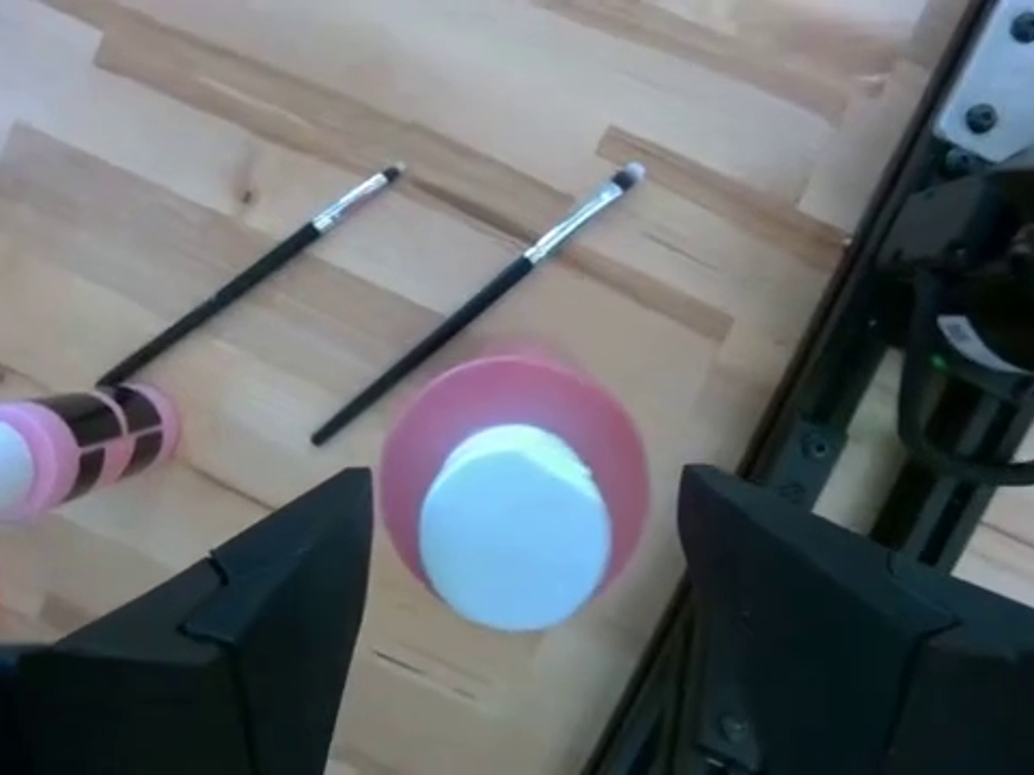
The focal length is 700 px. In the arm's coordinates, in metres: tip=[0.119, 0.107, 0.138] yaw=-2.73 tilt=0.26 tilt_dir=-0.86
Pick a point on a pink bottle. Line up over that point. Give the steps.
Pink bottle: pixel (502, 431)
Going straight down, the gripper lands at: (543, 501)
Gap right in the picture ≈ -0.007 m
Gap up in the picture ≈ 0.011 m
Picture right, in the arm's axes = (cos(yaw), sin(yaw)) = (cos(-2.73), sin(-2.73)) = (-0.916, -0.400)
Picture up, in the arm's axes = (-sin(yaw), cos(yaw)) = (0.400, -0.916)
Move = gap right * picture right + gap up * picture up = -0.007 * (-0.916, -0.400) + 0.011 * (0.400, -0.916) = (0.011, -0.007) m
Target = tip + move = (0.119, 0.107) + (0.011, -0.007) = (0.130, 0.100) m
Length of the move = sqrt(0.011^2 + (-0.007)^2) = 0.013 m
Already lined up (within 0.02 m)? 0.013 < 0.02, so yes
